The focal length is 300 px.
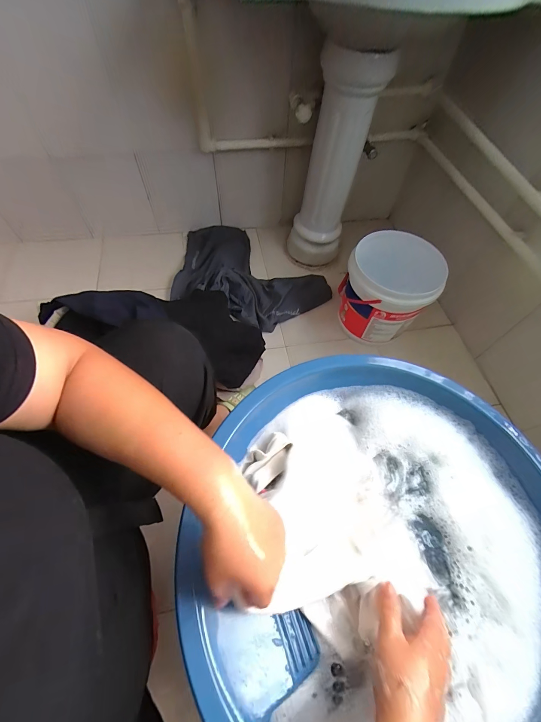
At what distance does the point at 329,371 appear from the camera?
473 millimetres

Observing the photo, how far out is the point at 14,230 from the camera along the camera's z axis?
1.186 meters

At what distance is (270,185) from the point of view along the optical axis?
123.2cm

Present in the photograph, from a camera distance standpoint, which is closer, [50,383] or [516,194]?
[50,383]

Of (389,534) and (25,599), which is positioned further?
(389,534)

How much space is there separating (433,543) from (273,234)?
1082 mm

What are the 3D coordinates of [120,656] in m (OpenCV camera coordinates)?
(-0.127, 0.249, 0.257)

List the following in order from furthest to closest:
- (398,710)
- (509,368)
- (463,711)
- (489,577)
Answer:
1. (509,368)
2. (489,577)
3. (463,711)
4. (398,710)

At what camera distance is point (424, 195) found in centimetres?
112.4

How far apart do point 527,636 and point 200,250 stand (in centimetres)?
122.2

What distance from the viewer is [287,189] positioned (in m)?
1.220

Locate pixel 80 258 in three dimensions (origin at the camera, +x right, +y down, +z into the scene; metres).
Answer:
(-0.815, -0.438, 1.307)

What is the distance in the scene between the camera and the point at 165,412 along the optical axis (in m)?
0.296

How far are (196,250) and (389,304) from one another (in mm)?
741

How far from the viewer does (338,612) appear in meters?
0.354

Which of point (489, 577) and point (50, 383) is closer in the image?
point (50, 383)

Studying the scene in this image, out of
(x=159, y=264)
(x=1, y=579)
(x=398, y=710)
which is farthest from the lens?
(x=159, y=264)

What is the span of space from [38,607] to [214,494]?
12.3 centimetres

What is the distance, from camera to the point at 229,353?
2.587 feet

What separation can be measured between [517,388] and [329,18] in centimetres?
99.1

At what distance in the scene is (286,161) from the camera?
1053mm

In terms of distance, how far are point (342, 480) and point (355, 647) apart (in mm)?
175

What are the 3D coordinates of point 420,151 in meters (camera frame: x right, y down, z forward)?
(0.511, -0.710, 1.032)
